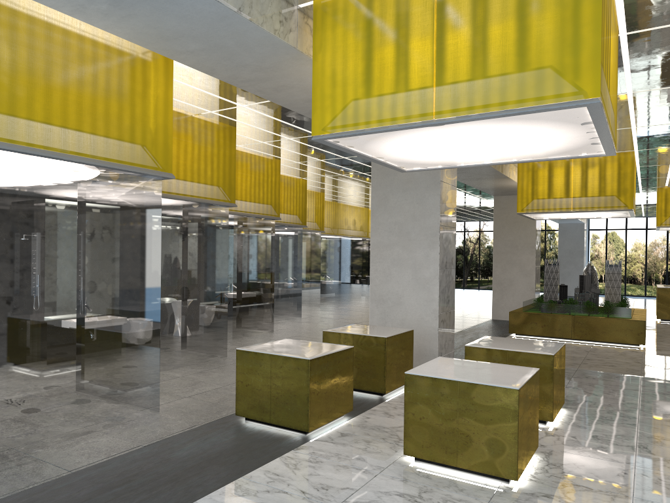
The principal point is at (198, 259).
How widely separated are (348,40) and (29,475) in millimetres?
6534

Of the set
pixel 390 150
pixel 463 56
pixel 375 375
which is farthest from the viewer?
pixel 375 375

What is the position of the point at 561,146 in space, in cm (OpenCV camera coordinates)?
(490, -154, 756)

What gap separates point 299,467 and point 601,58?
545cm

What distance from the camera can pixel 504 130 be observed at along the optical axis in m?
6.66

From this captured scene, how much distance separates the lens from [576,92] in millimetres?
5478

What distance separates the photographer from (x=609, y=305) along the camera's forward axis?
1780 cm

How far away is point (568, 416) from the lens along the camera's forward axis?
9315 mm

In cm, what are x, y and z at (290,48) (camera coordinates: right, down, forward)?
(122, -280, 742)

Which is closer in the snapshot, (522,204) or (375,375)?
(375,375)

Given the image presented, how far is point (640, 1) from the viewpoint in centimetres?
708

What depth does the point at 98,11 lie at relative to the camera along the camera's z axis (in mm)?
6366

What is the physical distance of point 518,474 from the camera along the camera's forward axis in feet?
20.8

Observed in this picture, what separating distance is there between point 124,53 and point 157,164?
1.71 meters

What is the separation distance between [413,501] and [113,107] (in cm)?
636

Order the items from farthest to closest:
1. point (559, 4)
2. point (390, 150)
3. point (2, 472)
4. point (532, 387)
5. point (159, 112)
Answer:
point (159, 112), point (390, 150), point (532, 387), point (2, 472), point (559, 4)

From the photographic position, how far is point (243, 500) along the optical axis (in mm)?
5940

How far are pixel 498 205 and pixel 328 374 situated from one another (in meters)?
19.7

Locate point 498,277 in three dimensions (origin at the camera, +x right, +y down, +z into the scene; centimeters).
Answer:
(1298, 75, 2425)

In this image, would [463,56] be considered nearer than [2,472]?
Yes

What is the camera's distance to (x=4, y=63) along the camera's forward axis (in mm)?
6799

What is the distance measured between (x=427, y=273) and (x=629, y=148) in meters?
8.81

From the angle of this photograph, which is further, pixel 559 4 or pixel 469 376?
pixel 469 376
